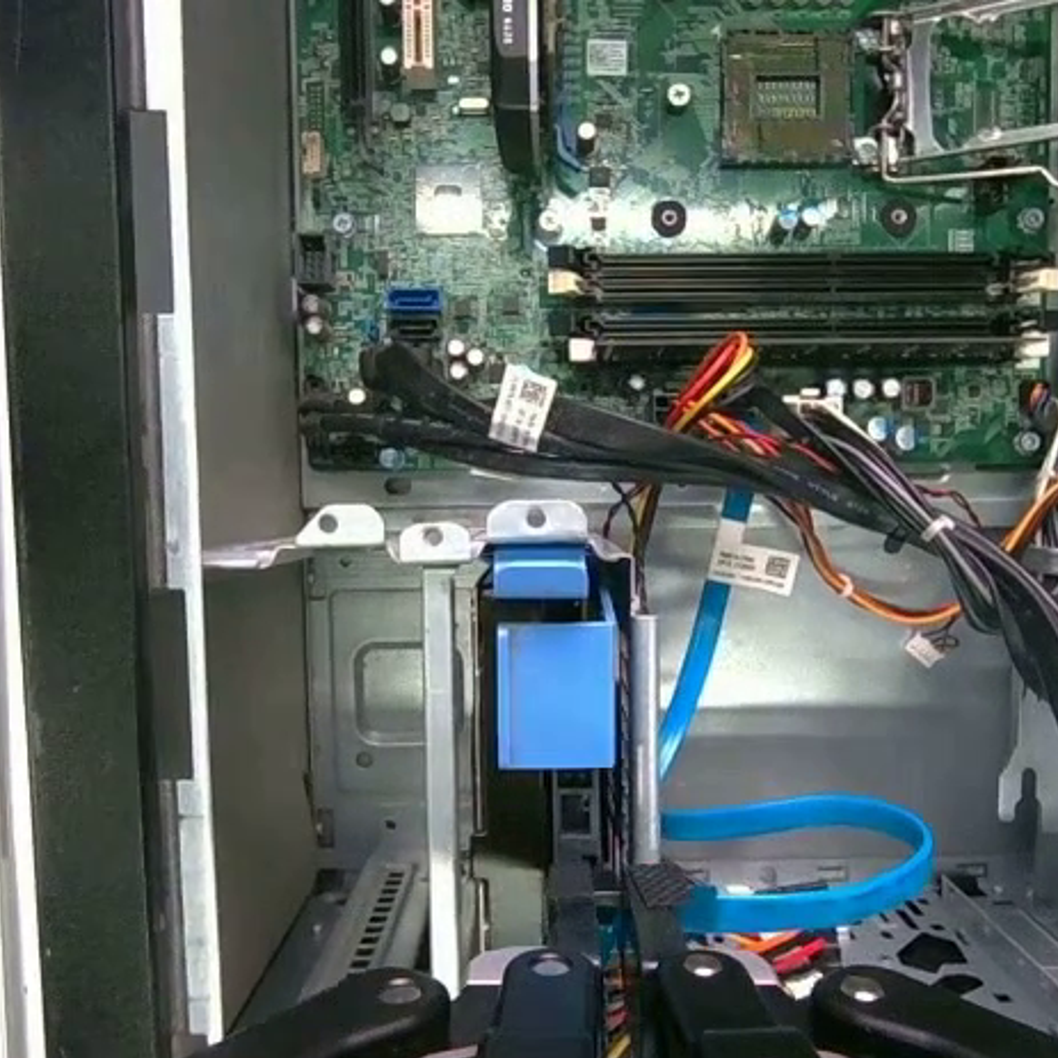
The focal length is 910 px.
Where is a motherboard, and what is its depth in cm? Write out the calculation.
Position in the image: (581, 193)
Edge pixels: (298, 233), (1050, 233)
Apparent size = 1050 − 298 = 752 px
Actual size ≈ 24.4 cm
Depth = focal length × actual size / apparent size = 910 × 24.4 / 752 = 29.5 cm
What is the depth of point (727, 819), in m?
0.218
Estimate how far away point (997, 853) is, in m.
0.324
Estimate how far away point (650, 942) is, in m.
0.127
